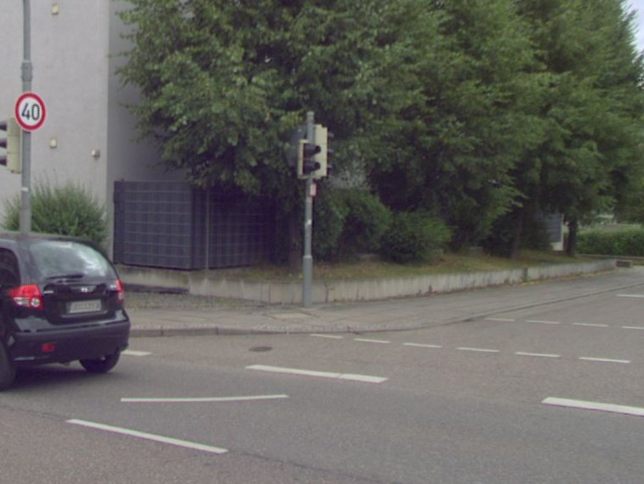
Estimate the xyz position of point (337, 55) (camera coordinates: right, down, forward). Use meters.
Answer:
(0.25, -3.16, 15.11)

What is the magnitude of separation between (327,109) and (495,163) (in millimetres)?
6563

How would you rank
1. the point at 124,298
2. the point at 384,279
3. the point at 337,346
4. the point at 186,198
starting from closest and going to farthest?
1. the point at 124,298
2. the point at 337,346
3. the point at 186,198
4. the point at 384,279

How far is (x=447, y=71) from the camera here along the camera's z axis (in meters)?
20.6

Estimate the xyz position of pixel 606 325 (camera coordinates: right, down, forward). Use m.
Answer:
(4.32, 1.25, 14.71)

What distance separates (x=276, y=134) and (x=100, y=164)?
13.4 feet

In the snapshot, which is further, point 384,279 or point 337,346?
point 384,279

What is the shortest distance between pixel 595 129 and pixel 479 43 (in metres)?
6.50

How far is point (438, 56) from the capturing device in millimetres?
18403

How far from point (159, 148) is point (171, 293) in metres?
10.2

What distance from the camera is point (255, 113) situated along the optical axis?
47.8 ft

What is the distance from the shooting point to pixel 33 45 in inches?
685

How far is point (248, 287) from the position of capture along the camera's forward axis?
15073mm

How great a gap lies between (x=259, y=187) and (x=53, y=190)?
16.4 feet

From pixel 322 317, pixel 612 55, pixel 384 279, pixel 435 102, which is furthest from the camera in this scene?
pixel 612 55

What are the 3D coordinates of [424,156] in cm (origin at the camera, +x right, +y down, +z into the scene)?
(230, -197, 2087)

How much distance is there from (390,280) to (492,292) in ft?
15.9

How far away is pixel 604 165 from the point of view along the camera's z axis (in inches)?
1060

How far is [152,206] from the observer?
16.2 meters

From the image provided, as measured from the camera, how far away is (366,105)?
16.1 meters

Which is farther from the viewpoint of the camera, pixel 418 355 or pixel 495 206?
pixel 495 206

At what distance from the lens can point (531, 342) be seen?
1217cm
